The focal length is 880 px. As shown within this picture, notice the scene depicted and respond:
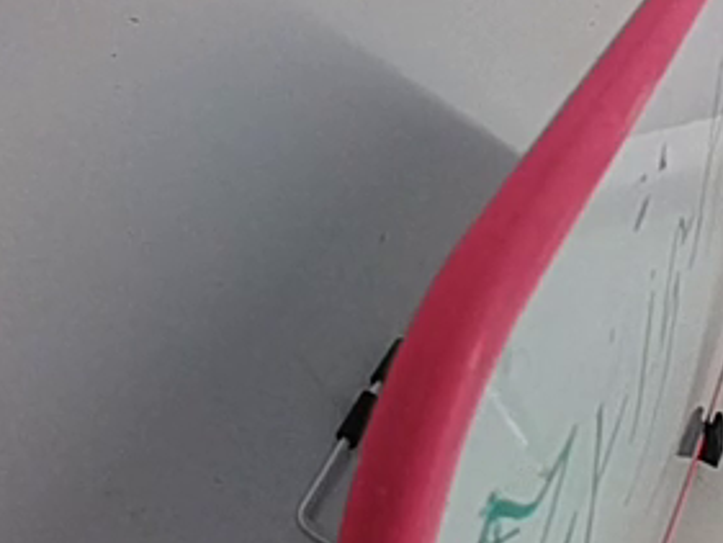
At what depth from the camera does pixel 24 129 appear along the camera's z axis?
0.460 metres

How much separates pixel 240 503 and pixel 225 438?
0.102ft

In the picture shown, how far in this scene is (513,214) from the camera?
7.0cm

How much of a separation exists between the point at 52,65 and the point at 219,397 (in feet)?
0.809

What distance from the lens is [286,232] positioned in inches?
18.07

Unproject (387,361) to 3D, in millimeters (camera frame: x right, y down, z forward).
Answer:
(12, 43, 419)

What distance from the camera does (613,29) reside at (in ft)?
2.310

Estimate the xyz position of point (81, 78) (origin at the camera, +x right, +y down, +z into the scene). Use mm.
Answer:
(-168, -116, 499)

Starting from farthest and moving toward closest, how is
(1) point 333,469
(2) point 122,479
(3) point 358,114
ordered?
(3) point 358,114 → (1) point 333,469 → (2) point 122,479

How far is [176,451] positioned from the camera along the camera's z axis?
0.363m

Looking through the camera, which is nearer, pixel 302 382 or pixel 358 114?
pixel 302 382

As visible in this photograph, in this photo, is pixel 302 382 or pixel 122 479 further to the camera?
pixel 302 382

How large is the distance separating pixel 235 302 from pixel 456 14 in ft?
1.098

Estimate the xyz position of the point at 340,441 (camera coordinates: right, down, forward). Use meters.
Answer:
(-0.009, 0.076, 0.386)

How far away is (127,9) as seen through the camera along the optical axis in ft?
1.814

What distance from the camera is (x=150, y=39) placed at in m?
0.537

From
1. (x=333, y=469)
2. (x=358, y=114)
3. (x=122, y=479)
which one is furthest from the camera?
(x=358, y=114)

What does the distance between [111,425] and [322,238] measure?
0.515ft

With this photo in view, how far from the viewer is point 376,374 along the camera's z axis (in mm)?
413

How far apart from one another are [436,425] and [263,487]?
317 mm

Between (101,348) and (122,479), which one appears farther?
(101,348)

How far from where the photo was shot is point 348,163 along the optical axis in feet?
1.661

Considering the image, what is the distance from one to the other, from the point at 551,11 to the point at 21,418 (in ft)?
1.746
